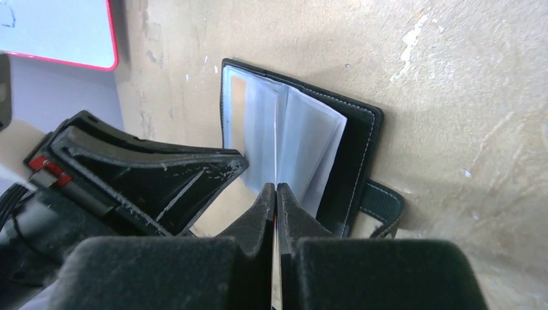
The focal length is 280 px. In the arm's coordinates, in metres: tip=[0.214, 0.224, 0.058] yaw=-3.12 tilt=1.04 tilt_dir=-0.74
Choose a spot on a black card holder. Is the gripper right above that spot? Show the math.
Black card holder: at (355, 195)
Going straight down, the gripper lands at: (327, 173)
Offset right in the picture ≈ 0.020 m
Offset up in the picture ≈ -0.008 m
Picture right, in the arm's axes = (cos(yaw), sin(yaw)) = (cos(-3.12), sin(-3.12)) = (-1.000, -0.022)
Picture up, in the arm's axes = (-sin(yaw), cos(yaw)) = (0.022, -1.000)
Move = offset right × picture right + offset up × picture up = 0.020 × (-1.000, -0.022) + (-0.008) × (0.022, -1.000) = (-0.020, 0.008) m
Goal = tip + move = (0.214, 0.224) + (-0.020, 0.008) = (0.194, 0.232) m
Length of the move = √((-0.020)² + 0.008²) = 0.022 m
Lined up (within 0.02 m)? 0.022 ≥ 0.02, so no
